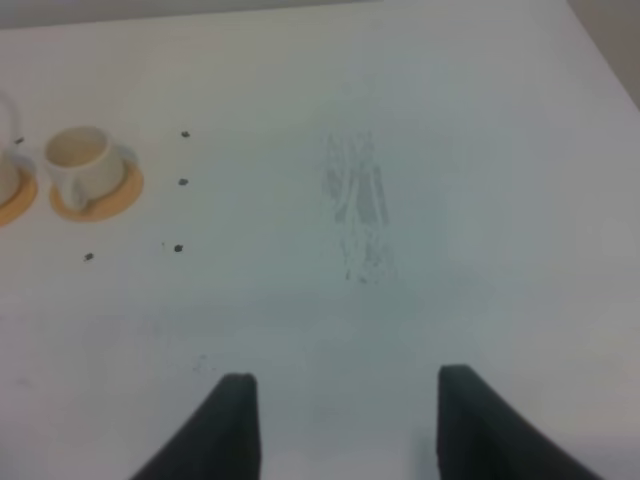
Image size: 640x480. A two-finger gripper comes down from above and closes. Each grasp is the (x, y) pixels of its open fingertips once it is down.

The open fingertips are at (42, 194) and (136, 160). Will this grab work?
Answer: Yes

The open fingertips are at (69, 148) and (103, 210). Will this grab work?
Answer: Yes

